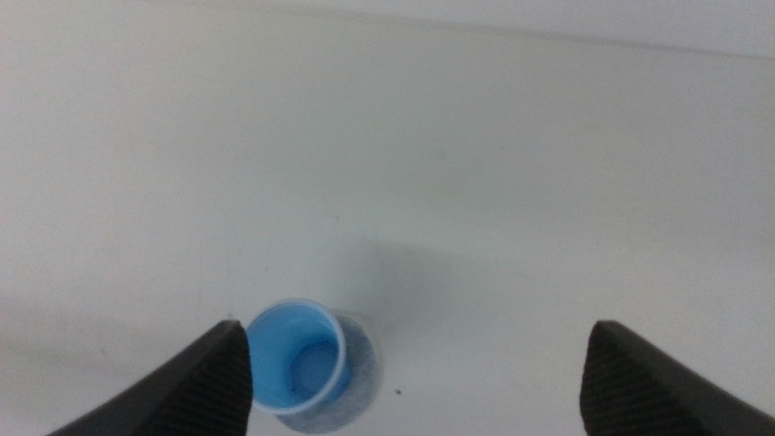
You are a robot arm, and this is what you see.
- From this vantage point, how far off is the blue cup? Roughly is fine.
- Approximately 410 mm.
